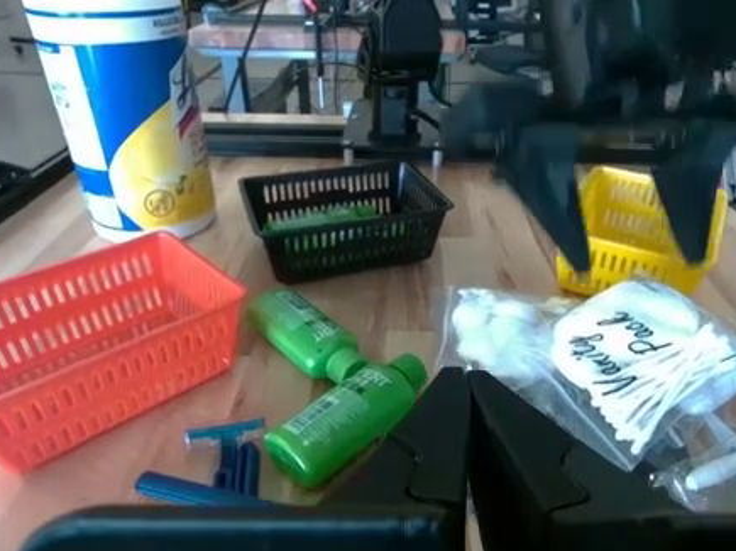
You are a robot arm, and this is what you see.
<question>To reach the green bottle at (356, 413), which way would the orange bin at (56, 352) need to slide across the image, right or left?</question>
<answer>right</answer>
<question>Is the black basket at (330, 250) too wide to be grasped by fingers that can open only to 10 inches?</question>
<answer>nope</answer>
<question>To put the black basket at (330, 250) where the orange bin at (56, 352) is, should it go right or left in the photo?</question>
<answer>left</answer>
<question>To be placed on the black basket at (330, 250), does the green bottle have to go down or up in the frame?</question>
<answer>up</answer>
